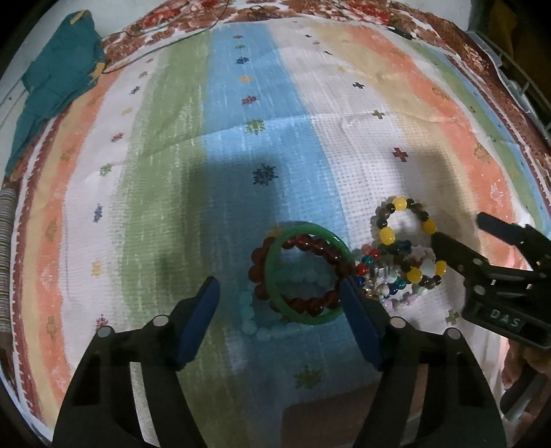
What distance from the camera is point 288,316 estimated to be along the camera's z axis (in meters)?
0.131

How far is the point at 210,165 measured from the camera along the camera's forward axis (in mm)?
188

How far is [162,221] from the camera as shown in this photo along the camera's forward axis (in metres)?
0.168

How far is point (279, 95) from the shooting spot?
21.8 centimetres

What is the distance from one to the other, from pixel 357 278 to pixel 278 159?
0.406ft

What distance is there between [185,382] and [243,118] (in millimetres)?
258

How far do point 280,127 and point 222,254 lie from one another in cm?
13.8

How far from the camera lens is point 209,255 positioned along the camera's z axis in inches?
6.30

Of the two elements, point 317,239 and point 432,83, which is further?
point 432,83

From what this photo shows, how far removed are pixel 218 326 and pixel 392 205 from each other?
0.173 m

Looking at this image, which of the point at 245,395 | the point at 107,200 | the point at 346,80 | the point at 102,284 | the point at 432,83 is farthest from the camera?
the point at 432,83

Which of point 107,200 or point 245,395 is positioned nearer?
point 245,395

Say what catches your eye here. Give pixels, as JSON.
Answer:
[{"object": "yellow-and-dark bead bracelet", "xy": [408, 238]}, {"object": "teal cloth", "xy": [51, 80]}, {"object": "striped roll", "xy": [6, 248]}, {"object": "green bangle", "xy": [307, 315]}, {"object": "dark red bead bracelet", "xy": [301, 245]}, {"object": "pale blue bead bracelet", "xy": [250, 318]}]

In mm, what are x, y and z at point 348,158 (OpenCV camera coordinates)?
(66, -66, 186)

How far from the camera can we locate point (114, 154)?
0.637ft

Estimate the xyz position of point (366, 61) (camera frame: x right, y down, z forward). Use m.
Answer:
(0.150, -0.286, 0.259)

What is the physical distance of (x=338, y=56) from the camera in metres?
0.258

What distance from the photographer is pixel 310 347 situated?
0.457ft
